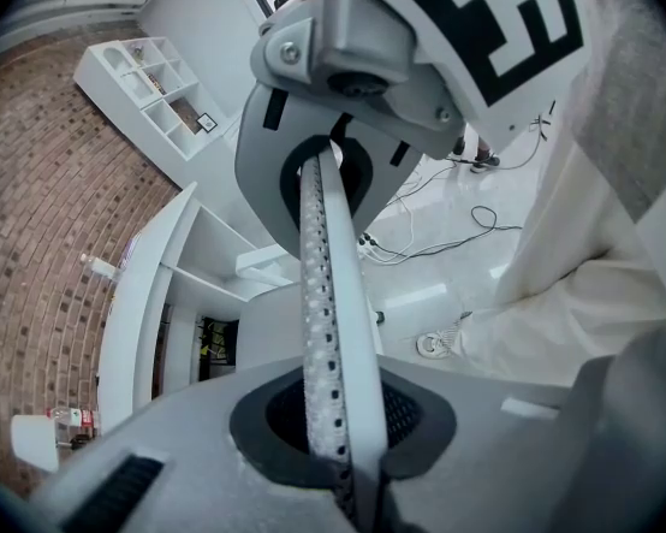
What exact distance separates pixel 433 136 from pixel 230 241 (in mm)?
1012

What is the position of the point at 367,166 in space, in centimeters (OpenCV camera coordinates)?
(1.8, -5.3, 8.8)

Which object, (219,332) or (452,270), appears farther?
(219,332)

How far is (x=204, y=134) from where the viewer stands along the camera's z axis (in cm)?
144.2

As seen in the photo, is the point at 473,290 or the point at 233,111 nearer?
the point at 473,290

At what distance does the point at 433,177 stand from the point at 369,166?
1.352 meters

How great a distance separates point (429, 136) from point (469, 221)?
1.107m

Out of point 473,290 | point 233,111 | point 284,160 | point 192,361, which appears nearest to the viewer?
point 284,160

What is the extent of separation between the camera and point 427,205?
3.367ft

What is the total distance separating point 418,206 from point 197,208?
1191mm

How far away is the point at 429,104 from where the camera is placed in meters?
0.059

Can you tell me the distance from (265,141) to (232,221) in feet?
6.071

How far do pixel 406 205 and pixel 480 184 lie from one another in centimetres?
54.4

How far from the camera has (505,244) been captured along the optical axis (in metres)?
0.752

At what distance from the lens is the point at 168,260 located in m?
0.502

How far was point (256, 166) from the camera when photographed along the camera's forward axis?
73 mm

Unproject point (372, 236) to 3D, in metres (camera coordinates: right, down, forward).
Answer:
(0.232, -0.179, 1.059)

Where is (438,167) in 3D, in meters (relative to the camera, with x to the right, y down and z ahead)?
(0.773, -0.727, 1.126)

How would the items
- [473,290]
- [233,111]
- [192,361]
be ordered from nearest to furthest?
1. [473,290]
2. [192,361]
3. [233,111]

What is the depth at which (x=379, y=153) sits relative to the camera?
8.1 centimetres

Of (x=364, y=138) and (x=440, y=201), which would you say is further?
(x=440, y=201)

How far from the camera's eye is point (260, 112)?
0.057 m

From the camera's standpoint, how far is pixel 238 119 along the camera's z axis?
43.40 inches
